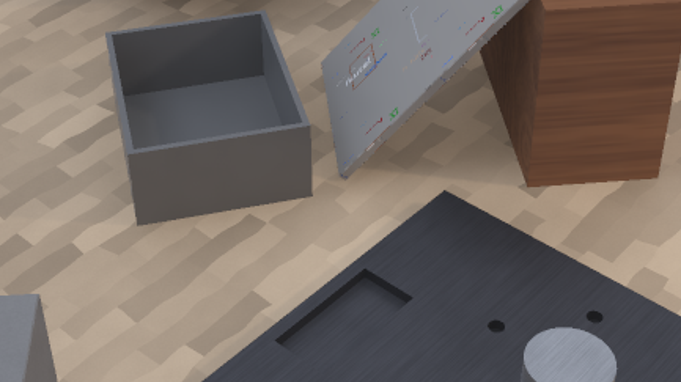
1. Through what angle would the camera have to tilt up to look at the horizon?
40 deg.
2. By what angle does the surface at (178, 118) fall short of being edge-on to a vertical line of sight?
90 deg.
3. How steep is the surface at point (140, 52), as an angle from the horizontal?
90 deg.
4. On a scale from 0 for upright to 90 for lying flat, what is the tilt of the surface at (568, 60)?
0 deg.
